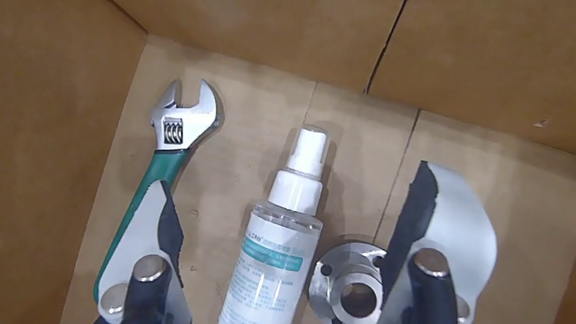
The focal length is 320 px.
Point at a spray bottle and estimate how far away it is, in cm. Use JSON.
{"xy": [278, 249], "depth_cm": 15.5}
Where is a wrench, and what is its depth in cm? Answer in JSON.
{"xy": [179, 128], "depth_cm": 19.0}
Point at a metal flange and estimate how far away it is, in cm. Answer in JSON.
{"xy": [344, 291], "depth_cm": 16.9}
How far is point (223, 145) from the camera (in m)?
0.20
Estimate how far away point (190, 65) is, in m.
0.20
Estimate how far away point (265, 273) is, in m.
0.16
